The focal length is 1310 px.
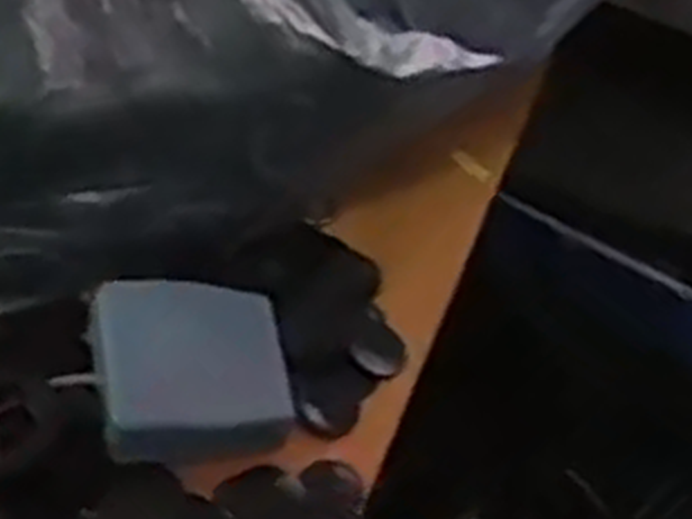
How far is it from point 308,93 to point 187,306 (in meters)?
0.110

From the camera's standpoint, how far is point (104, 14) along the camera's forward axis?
22.01 inches

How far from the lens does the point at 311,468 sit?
0.573 metres

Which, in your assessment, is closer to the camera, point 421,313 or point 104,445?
point 104,445

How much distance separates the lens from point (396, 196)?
0.669 meters

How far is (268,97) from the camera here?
0.587m

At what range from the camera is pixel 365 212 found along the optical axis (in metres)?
0.664

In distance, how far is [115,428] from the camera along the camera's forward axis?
0.551 metres

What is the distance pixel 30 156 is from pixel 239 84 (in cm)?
9.7

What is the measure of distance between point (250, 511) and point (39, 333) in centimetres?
13.0

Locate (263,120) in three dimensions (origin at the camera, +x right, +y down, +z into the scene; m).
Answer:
(-0.037, -0.062, 0.591)

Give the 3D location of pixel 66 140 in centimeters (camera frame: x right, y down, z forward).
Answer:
(-11.8, -5.0, 55.0)

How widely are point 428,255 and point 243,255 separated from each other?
92mm

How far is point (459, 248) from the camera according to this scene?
0.662m

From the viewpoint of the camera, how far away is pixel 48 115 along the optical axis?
1.759ft

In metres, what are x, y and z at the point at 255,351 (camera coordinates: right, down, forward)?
(-0.042, 0.042, 0.599)

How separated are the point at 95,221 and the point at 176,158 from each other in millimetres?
46

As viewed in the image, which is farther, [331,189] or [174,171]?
[331,189]

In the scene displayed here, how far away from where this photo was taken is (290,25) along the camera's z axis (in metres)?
0.584

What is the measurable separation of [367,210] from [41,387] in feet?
0.634

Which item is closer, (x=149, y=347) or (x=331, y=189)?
(x=149, y=347)
